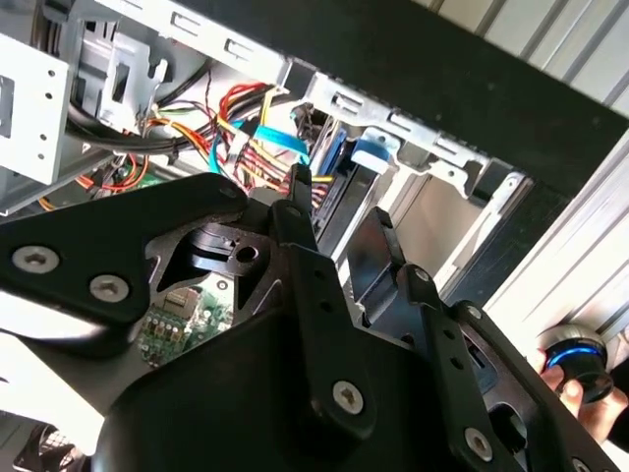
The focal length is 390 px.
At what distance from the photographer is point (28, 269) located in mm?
62

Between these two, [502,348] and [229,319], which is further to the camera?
[229,319]

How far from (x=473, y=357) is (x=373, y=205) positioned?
10.8 centimetres

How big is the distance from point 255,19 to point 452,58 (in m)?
0.07

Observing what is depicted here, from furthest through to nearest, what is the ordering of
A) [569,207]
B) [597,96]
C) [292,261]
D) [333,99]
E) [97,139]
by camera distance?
[569,207] > [597,96] > [97,139] > [333,99] > [292,261]

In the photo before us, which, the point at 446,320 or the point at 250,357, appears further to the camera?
the point at 446,320

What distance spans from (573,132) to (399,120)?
0.224ft

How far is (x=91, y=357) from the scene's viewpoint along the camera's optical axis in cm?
6.5

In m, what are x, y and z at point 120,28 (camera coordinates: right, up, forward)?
(-0.127, 0.136, 0.255)

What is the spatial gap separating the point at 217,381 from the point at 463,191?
156 mm

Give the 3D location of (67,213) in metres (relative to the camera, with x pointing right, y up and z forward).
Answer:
(-0.048, 0.004, 0.075)

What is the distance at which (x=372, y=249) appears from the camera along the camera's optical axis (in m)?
0.14

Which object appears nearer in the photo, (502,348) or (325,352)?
(325,352)

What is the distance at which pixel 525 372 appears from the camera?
100 mm

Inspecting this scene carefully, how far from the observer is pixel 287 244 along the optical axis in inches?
3.93

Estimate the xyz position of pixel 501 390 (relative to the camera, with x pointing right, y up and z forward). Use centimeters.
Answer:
(4.8, -4.0, 9.7)

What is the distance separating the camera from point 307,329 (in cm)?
7.3

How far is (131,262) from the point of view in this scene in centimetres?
7.2

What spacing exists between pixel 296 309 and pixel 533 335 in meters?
0.43

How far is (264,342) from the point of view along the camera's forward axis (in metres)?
0.07

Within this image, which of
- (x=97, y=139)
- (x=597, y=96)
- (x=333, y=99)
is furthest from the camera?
(x=597, y=96)

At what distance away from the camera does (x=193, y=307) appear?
41.1 centimetres

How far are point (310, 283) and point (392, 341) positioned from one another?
0.03 m
